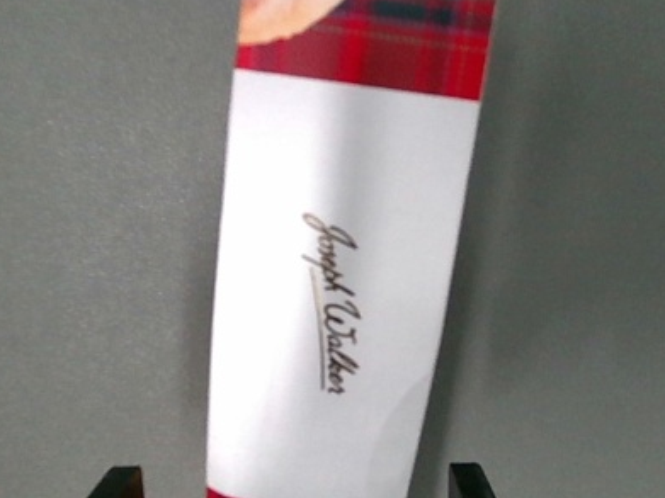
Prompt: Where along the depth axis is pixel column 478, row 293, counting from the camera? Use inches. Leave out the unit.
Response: 7.6

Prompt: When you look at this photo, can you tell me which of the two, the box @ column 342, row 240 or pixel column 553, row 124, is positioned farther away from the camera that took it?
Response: pixel column 553, row 124

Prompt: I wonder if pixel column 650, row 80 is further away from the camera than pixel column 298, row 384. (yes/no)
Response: yes

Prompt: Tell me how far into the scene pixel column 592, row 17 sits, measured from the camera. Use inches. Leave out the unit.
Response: 6.9

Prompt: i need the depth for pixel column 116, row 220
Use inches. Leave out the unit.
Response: 7.4

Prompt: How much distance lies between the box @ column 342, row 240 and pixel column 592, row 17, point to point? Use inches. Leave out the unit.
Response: 4.3

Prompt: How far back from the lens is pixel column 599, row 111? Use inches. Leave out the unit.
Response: 7.2

